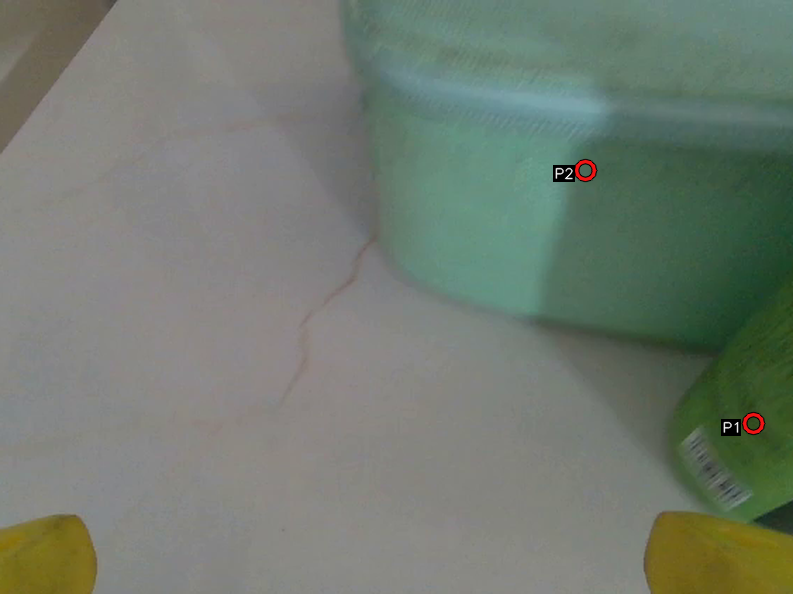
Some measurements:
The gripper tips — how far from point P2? It measures 0.093 m.
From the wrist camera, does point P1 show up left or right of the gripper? Right, that's it.
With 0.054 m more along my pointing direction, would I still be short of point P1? no
